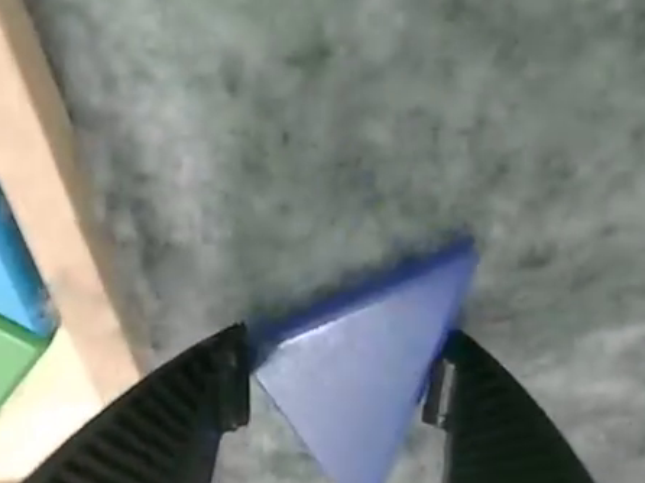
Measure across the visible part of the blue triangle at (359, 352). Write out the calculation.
Actual size ~ 2.7 cm
Edge pixels: (283, 319), (425, 381)
Size in the image = sqrt((425 - 283)**2 + (381 - 319)**2) = 155 px
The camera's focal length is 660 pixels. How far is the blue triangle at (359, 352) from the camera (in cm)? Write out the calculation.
Depth = focal length * actual size / size in the image = 660 * 2.7 / 155 = 11.5 cm
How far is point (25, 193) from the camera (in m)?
0.10
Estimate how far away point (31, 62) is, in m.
0.09
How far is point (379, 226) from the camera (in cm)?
10.7
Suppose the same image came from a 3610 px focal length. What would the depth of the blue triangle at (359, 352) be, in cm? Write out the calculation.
Depth = focal length * actual size / size in the image = 3610 * 2.7 / 155 = 62.9 cm
